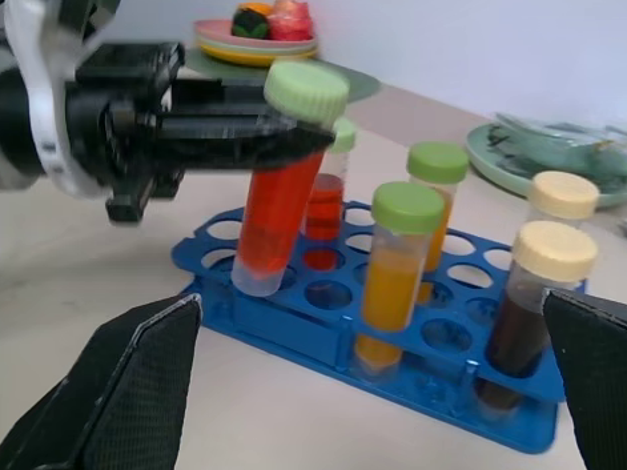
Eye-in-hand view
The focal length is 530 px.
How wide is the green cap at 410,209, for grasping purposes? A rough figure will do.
0.03 metres
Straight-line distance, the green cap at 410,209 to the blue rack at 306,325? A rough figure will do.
0.09 metres
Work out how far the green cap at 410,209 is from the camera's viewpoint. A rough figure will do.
0.23 metres
